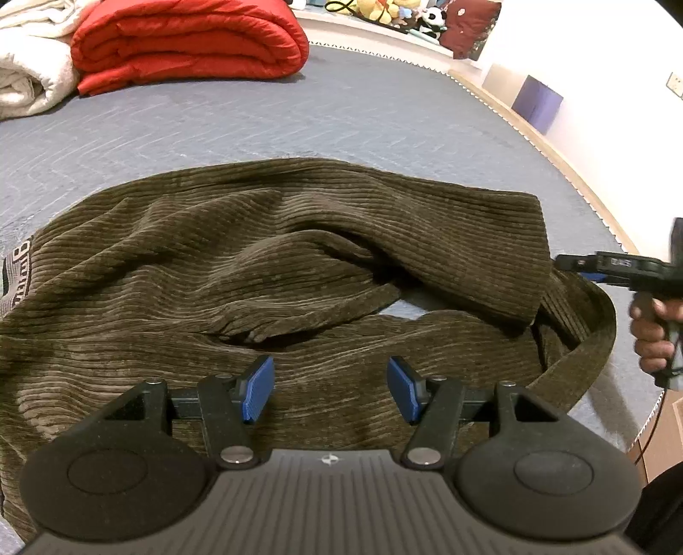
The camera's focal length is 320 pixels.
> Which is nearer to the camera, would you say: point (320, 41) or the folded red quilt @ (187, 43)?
the folded red quilt @ (187, 43)
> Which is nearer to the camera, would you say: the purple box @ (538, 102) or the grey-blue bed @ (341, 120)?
the grey-blue bed
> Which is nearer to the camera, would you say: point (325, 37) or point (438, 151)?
point (438, 151)
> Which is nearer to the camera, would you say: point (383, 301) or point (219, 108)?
point (383, 301)
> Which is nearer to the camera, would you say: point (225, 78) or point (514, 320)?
point (514, 320)
